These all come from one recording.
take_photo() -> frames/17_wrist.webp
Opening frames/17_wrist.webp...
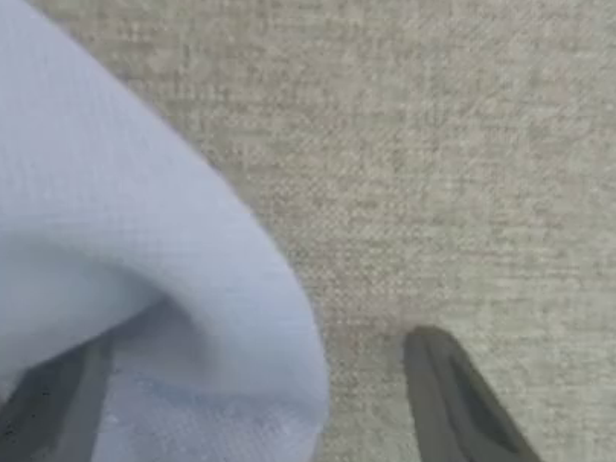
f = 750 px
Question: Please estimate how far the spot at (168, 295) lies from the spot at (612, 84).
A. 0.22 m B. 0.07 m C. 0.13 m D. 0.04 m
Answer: B.

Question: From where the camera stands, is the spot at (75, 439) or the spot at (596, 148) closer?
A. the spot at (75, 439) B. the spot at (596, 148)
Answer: A.

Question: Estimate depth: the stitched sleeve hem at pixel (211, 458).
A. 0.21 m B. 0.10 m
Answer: B.

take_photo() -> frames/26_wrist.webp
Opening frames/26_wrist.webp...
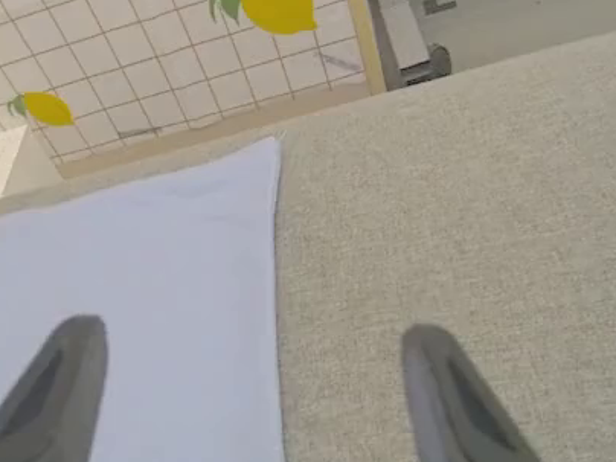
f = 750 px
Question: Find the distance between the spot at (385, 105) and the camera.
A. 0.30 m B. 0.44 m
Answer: B.

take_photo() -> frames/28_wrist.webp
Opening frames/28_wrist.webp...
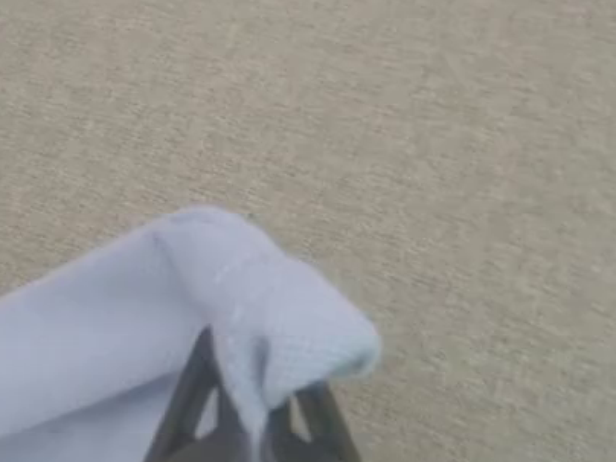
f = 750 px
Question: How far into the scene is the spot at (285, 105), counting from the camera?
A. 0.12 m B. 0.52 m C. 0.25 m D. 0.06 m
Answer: C.

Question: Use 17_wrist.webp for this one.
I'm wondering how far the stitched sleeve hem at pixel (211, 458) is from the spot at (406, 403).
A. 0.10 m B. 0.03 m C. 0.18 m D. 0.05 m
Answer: B.

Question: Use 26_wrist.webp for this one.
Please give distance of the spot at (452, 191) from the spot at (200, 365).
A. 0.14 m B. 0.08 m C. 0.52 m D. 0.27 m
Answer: A.

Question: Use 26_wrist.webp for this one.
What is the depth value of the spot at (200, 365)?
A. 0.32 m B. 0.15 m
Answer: A.

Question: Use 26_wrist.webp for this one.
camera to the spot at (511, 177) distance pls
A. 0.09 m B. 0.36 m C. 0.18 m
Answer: B.

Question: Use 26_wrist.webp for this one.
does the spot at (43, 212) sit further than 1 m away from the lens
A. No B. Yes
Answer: A.

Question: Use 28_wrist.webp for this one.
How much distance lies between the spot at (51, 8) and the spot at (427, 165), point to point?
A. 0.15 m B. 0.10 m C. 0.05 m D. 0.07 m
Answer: A.

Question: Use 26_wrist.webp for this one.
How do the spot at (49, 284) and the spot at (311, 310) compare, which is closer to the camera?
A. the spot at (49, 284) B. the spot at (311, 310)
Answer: B.

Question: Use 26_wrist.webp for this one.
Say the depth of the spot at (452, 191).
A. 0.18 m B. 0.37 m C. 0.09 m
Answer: B.

